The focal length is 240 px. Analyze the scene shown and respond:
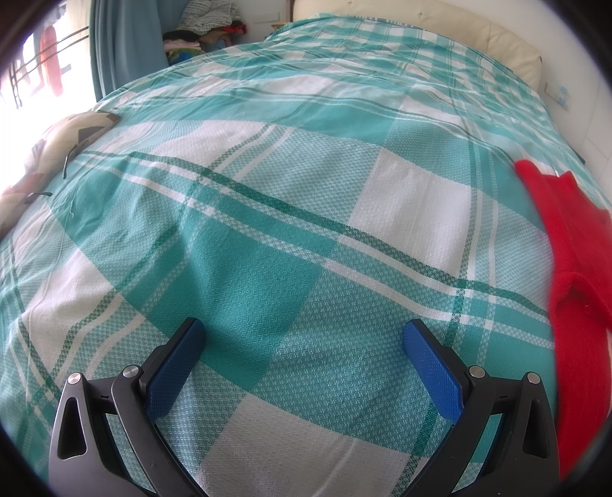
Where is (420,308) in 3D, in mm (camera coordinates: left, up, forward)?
(-54, -25, 97)

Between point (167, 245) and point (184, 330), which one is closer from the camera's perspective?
point (184, 330)

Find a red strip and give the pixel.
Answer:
[574,290]

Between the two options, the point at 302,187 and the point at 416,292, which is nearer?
the point at 416,292

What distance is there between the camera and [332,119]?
18.3 cm

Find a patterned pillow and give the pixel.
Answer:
(50,161)

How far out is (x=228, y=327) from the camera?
0.310ft

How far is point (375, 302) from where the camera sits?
9.8 cm

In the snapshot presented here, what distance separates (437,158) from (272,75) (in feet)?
1.012

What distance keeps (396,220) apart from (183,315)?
0.124 m

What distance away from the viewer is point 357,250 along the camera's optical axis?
4.53 inches

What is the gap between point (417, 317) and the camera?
95 mm

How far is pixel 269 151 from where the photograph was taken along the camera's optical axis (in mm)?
154

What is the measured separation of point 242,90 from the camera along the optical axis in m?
0.252

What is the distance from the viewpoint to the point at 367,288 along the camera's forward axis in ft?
0.338

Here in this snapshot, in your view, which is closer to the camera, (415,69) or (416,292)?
(416,292)

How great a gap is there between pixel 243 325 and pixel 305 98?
24.0 cm

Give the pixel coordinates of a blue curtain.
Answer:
(126, 41)

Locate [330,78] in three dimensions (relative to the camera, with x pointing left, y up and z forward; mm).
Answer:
(-39, 249, 266)

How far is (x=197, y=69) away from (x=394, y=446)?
74.5cm
